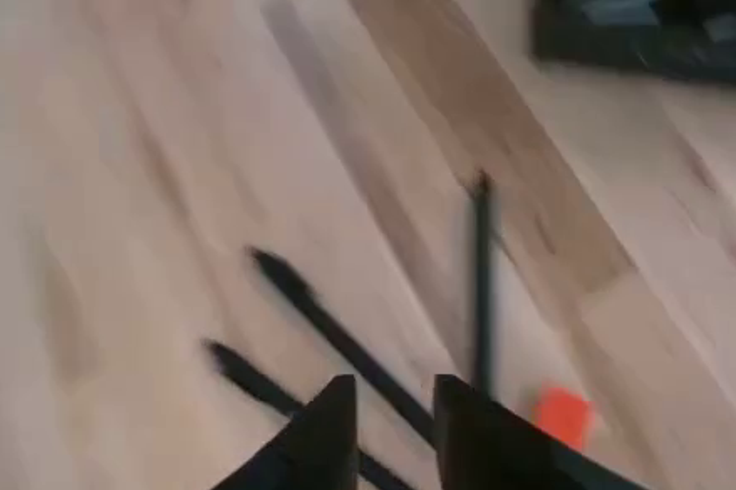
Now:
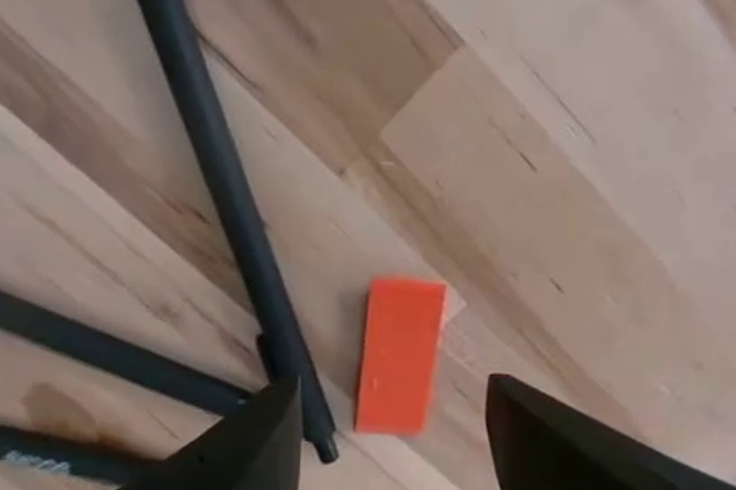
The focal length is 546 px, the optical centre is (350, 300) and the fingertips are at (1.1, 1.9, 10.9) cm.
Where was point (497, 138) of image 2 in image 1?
[653, 332]
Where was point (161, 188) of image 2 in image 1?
[449, 304]
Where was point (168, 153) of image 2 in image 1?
[461, 289]
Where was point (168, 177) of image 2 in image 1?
[455, 299]
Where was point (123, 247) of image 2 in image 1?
[416, 329]
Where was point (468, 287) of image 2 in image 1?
[613, 419]
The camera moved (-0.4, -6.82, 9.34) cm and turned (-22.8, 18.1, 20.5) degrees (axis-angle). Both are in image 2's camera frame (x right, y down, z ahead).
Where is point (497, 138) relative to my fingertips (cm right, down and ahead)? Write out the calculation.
Same point in image 1: (653, 332)
Lens distortion: small
Corrected for the turn = (653, 332) rotated by (22.8, -18.1, -20.5) degrees = (427, 41)
Parallax in y = 41 - 138 = -97 px
Pixels from centre = 41 - 300 = -259 px
Depth = (focal length * move down - pixels from centre * move ahead) / parallax = (546 * (-6.82) - (-259) * 9.34) / (-97) = (-3723.72 - (-2419.06)) / (-97) = -1304.66 / (-97) = 13.5 cm
Right of the camera = (x - centre x) * depth / focal length = (497 - 350) * 13.5 / 546 = 3.6 cm
Down from the camera = (y - centre y) * depth / focal length = (138 - 300) * 13.5 / 546 = -4.0 cm
Offset = (right, down, depth) - fingertips = (3.6, -4.0, 13.5) - (1.1, 1.9, 10.9) = (2.5, -5.9, 2.6) cm
Between the fingers? no
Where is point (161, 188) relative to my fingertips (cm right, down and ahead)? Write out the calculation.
Same point in image 1: (449, 304)
Lens distortion: small
Corrected for the turn = (449, 304) rotated by (22.8, -18.1, -20.5) degrees = (230, 72)
Parallax in y = 72 - 188 = -116 px
Pixels from centre = 72 - 300 = -228 px
Depth = (focal length * move down - pixels from centre * move ahead) / parallax = (546 * (-6.82) - (-228) * 9.34) / (-116) = (-3723.72 - (-2129.52)) / (-116) = -1594.2 / (-116) = 13.7 cm
Right of the camera = (x - centre x) * depth / focal length = (161 - 350) * 13.7 / 546 = -4.7 cm
Down from the camera = (y - centre y) * depth / focal length = (188 - 300) * 13.7 / 546 = -2.8 cm
Offset = (right, down, depth) - fingertips = (-4.7, -2.8, 13.7) - (1.1, 1.9, 10.9) = (-5.8, -4.7, 2.8) cm
Between the fingers? no
